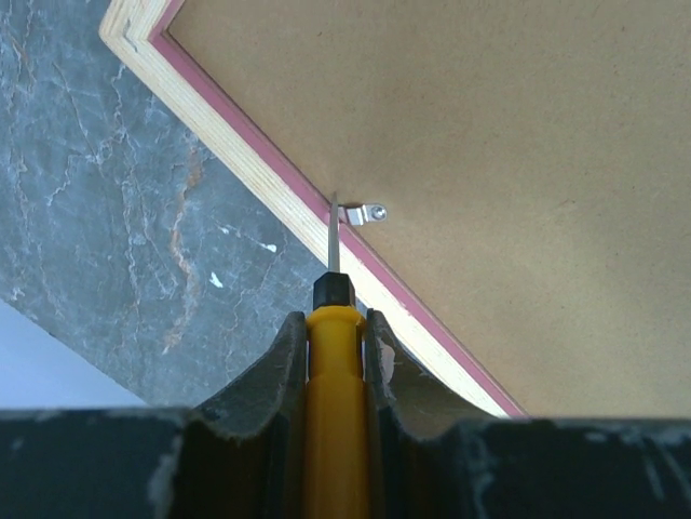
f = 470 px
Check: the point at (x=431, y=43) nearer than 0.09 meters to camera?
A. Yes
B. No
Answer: B
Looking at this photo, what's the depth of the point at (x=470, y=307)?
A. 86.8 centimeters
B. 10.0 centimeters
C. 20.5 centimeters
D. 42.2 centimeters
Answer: C
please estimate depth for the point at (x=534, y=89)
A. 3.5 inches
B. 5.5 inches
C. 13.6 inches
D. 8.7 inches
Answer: B
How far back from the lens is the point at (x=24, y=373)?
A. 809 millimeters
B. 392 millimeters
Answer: B
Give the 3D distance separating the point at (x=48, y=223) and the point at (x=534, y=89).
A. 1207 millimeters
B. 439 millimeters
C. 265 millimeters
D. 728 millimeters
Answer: C
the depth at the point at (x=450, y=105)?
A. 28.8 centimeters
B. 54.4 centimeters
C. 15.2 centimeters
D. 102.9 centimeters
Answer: C
